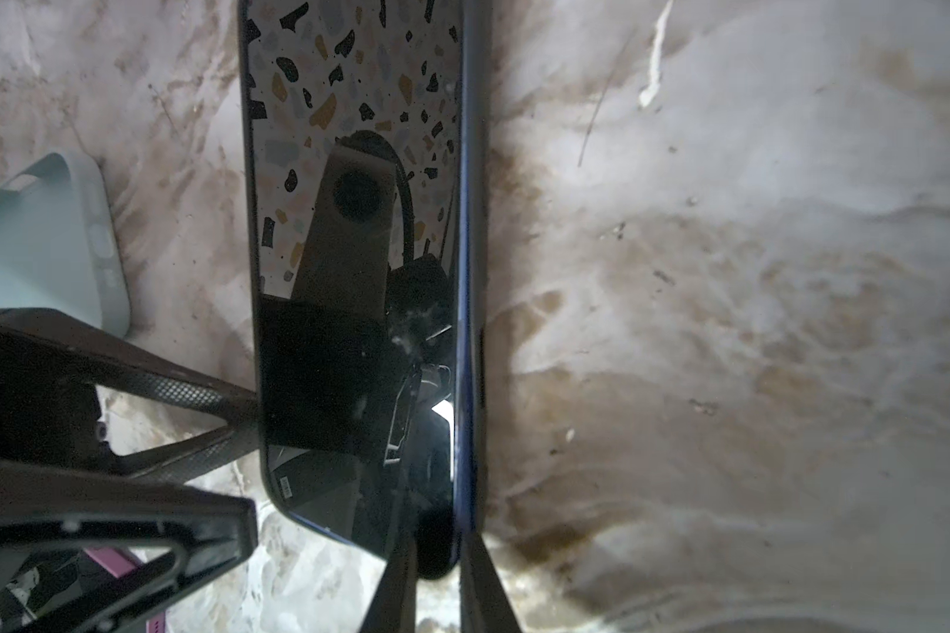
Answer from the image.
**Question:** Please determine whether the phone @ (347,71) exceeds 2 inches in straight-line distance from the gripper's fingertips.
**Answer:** Yep.

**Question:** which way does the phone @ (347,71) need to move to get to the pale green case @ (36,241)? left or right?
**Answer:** Left.

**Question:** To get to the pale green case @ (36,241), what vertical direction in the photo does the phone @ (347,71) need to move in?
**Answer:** Down.

